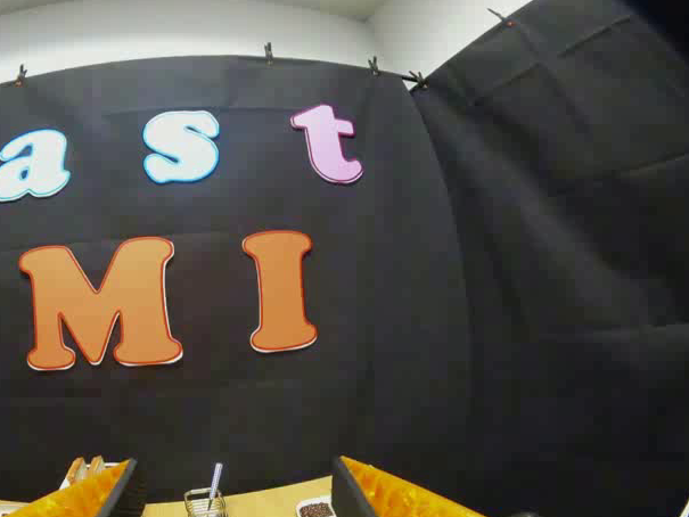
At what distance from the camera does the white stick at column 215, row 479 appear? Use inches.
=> about 20.7 in
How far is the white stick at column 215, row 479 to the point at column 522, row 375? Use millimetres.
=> about 779 mm
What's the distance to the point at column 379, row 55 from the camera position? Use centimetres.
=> about 137.2 cm
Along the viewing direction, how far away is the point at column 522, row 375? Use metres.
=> about 0.856 m
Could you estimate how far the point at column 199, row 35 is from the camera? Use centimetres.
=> about 106.8 cm
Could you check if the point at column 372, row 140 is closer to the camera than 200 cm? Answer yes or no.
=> yes
